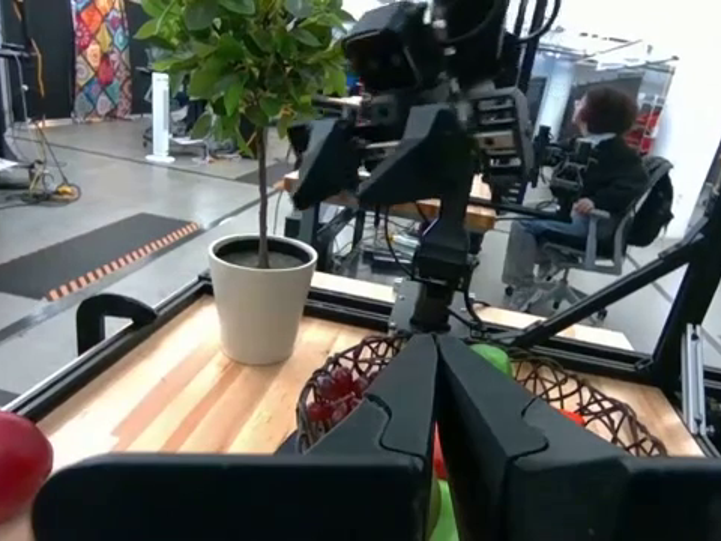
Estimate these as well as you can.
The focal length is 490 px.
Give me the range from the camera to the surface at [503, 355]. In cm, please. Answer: about 51.2 cm
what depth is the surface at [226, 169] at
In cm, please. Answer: about 546.4 cm
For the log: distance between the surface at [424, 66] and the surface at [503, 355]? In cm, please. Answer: about 31.0 cm
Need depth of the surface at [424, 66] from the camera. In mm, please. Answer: about 344 mm
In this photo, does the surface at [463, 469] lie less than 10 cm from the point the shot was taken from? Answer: yep
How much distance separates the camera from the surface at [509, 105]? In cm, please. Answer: about 33.1 cm
